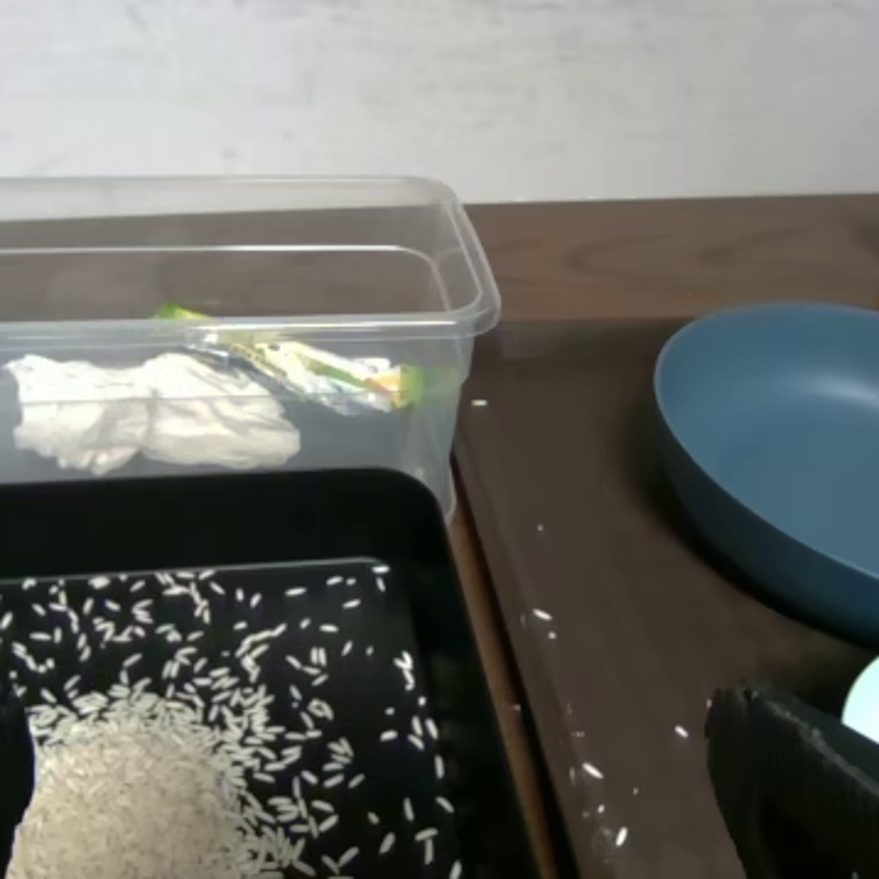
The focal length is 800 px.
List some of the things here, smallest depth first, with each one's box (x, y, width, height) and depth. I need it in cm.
green plastic wrapper: [155, 304, 270, 108]; 28.1 cm
white cloth: [5, 354, 295, 120]; 28.5 cm

